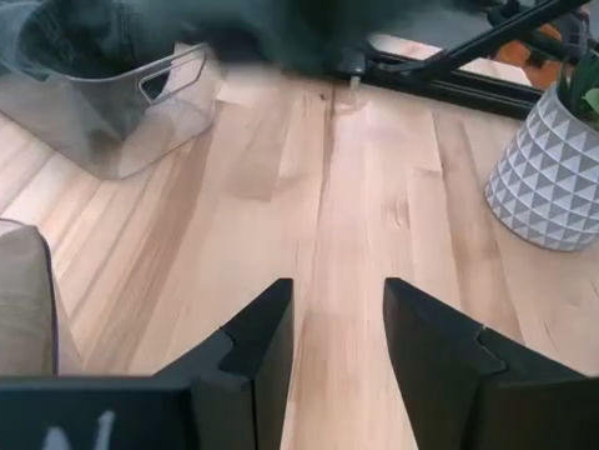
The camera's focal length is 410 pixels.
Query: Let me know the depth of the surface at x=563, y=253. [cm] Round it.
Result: 42
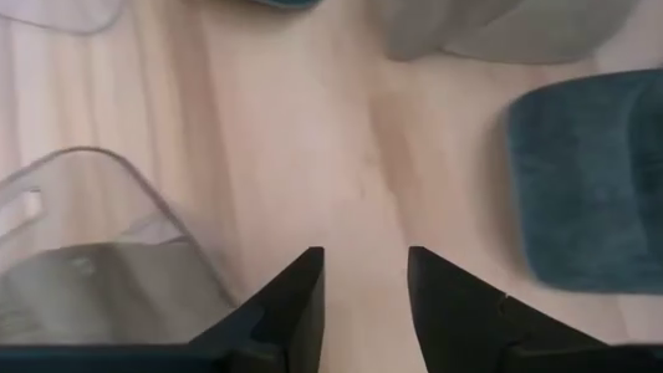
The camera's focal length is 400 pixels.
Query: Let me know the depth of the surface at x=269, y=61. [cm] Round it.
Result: 31
